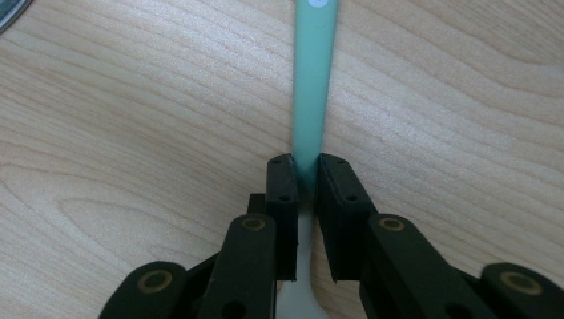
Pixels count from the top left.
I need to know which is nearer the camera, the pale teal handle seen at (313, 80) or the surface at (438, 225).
pale teal handle seen at (313, 80)
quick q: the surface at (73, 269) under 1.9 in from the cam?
No.
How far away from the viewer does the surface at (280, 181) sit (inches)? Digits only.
3.1
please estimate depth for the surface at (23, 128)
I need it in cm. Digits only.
11.1
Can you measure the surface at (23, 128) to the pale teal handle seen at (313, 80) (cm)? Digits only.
11.2
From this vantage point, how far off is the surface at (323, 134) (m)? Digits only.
0.100
